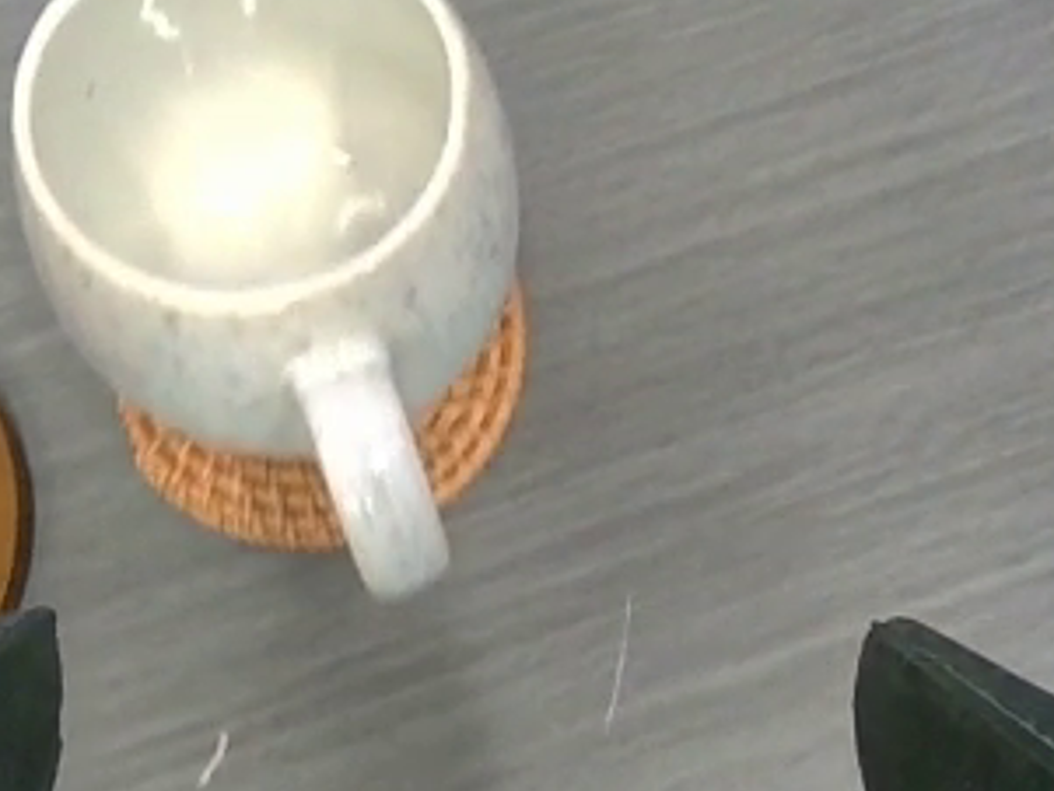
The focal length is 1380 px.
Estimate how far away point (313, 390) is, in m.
0.230
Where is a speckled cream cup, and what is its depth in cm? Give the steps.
Position in the image: (299, 348)
Edge pixels: (33, 252), (516, 252)
Apparent span = 516 - 33 = 483 px
True span ≈ 8.4 cm
Distance = focal length · true span / apparent span = 1380 · 8.4 / 483 = 24.0 cm
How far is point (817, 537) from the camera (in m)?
0.311
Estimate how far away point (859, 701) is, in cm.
15.0
